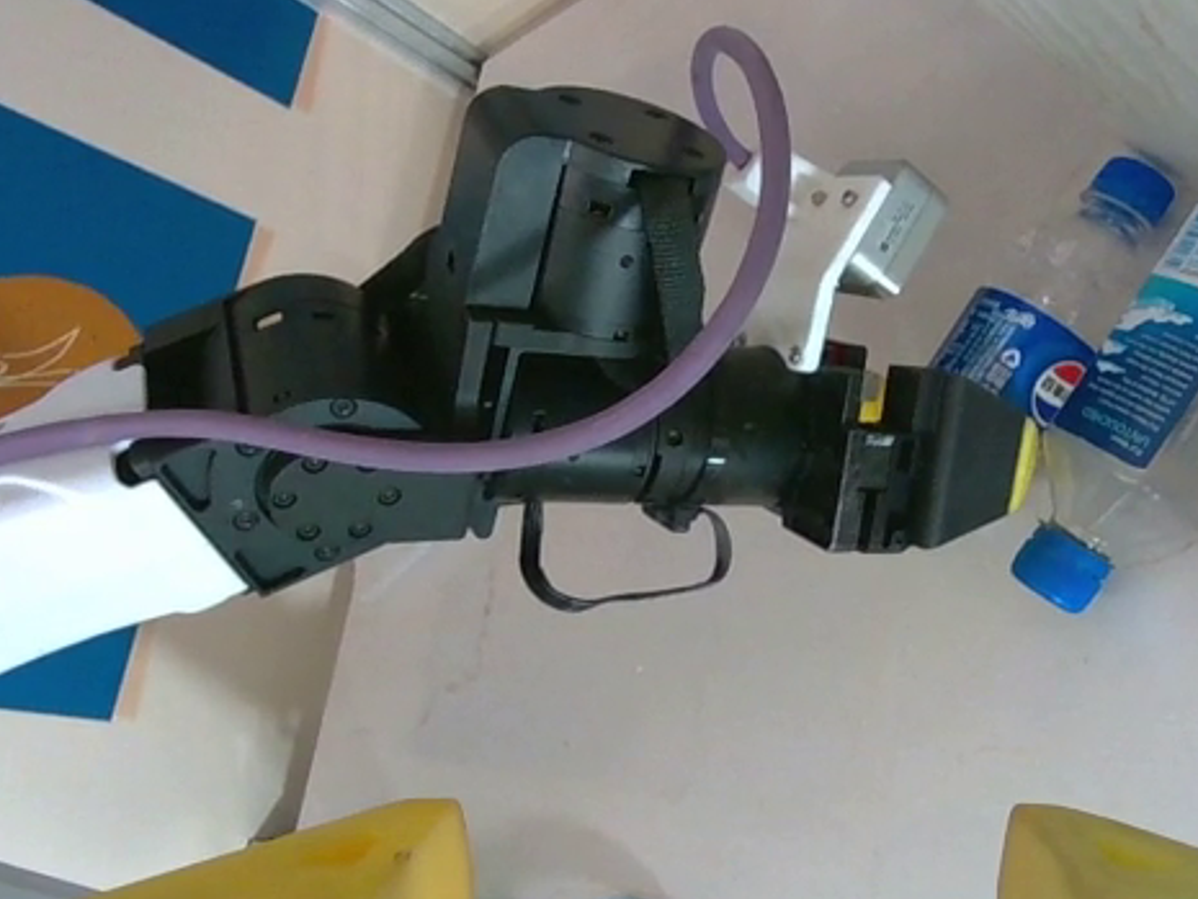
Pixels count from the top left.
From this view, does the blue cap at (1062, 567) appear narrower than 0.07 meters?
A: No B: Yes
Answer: B: Yes
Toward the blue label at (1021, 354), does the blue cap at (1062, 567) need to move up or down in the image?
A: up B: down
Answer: A: up
